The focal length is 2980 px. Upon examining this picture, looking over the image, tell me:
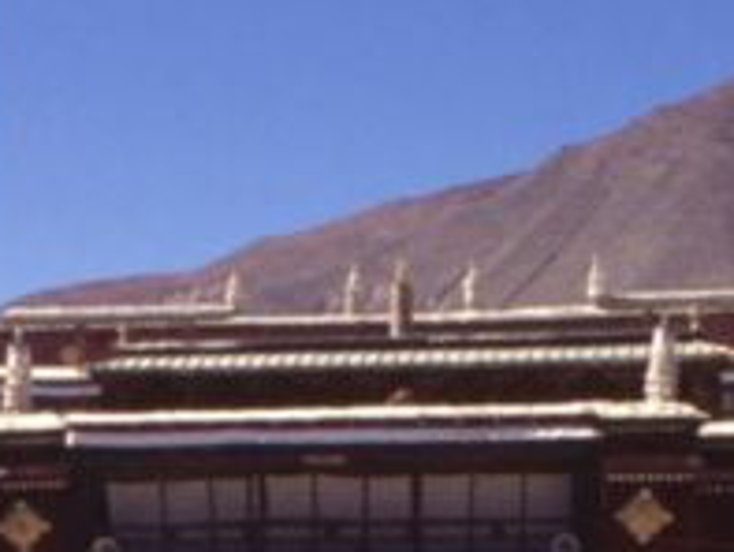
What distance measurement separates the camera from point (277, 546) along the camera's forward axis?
41.9m

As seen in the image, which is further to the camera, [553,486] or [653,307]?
[653,307]

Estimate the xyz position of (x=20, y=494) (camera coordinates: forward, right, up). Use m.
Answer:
(42.28, -4.93, -3.11)

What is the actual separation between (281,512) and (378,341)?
31.8 ft

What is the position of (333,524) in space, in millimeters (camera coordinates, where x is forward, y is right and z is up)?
(41861, -472, -3467)

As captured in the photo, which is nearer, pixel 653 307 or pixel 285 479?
pixel 285 479

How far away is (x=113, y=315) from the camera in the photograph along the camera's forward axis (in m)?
60.2

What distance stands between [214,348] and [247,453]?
907 centimetres

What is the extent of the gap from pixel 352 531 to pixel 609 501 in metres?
3.61

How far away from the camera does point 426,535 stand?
4161 cm

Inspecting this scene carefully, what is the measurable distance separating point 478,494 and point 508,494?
1.38ft

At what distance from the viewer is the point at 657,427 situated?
4085 centimetres

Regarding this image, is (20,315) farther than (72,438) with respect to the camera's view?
Yes

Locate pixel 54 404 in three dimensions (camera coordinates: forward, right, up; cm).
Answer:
(5099, -537, -221)

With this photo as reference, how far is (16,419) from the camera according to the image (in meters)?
42.5

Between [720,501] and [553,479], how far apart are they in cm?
232

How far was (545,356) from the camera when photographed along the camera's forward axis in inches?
1776

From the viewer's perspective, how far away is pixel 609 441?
1611 inches

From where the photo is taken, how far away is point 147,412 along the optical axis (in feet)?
147

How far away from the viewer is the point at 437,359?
44842mm

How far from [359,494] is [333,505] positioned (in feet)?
1.33
